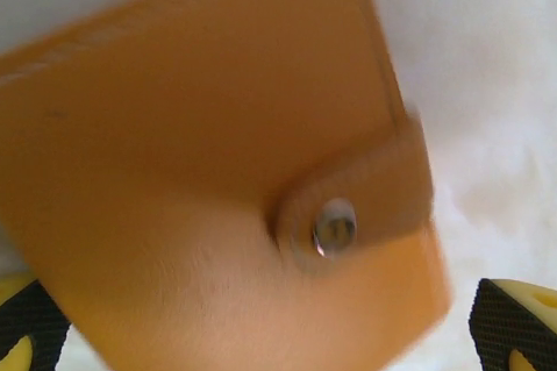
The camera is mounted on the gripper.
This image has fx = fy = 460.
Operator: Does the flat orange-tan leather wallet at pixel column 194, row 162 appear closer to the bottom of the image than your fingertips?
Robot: No.
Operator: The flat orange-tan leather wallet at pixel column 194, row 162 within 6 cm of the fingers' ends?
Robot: Yes.
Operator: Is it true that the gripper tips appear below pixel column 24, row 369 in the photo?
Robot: No.
